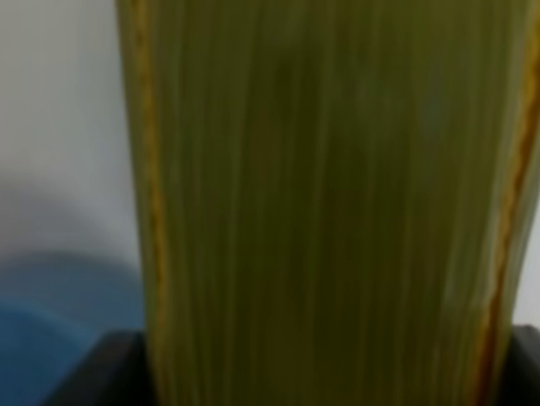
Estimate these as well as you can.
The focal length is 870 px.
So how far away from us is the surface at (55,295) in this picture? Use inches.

~10.7 inches

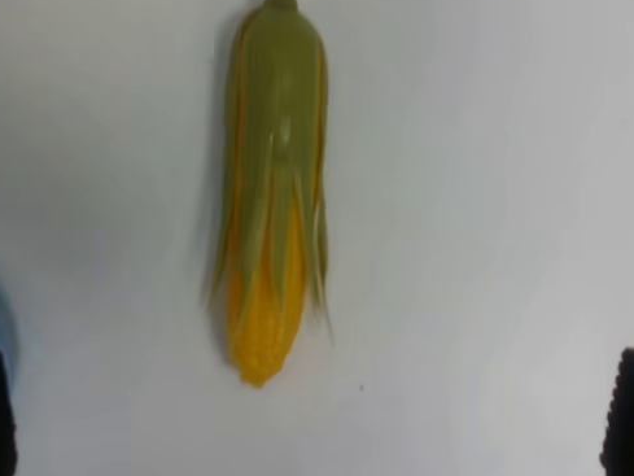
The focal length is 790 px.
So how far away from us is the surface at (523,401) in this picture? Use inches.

~15.9 inches

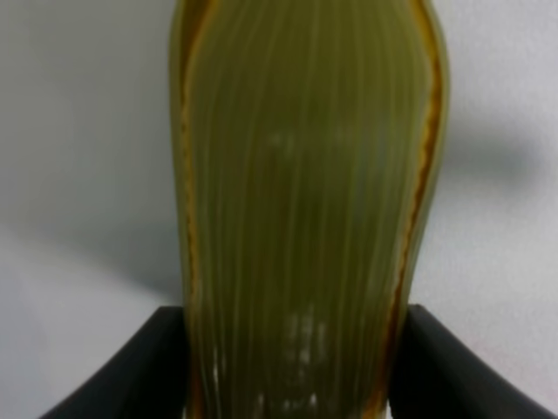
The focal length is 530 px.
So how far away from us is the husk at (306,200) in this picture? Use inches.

~3.3 inches

